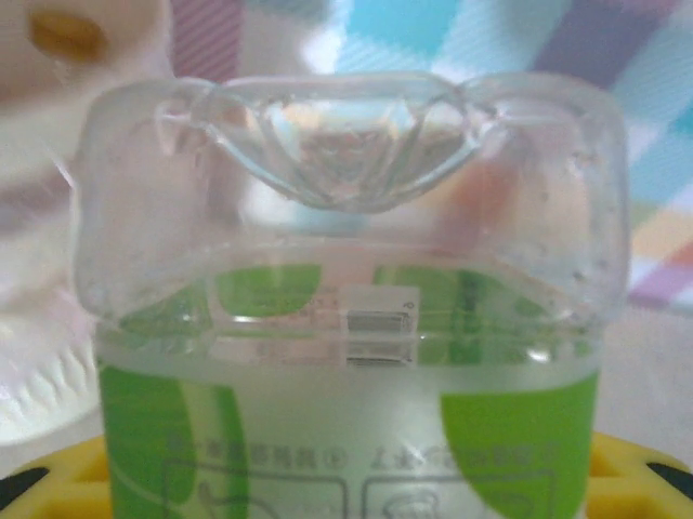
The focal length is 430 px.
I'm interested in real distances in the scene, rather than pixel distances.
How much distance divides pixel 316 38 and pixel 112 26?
16.6 cm

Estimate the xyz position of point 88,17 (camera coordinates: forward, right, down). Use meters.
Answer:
(0.288, -0.173, -0.167)

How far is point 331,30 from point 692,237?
0.546 m

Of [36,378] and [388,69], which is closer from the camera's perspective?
[36,378]

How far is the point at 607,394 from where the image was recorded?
0.528 meters

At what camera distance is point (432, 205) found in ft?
1.605

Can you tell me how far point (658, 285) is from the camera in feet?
2.112

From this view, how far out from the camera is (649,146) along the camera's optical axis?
0.457 metres

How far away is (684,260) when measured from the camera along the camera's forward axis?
60.0cm

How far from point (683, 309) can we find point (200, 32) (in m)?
0.798

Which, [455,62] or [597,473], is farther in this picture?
[455,62]

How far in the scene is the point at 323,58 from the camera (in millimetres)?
390

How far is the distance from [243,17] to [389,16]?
12.6cm

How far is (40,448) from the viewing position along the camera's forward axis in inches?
13.15

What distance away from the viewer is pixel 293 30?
371mm

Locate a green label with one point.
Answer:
[515,438]

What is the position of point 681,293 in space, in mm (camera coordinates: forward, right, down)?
(658, 534, 51)

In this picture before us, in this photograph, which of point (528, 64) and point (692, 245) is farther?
point (692, 245)
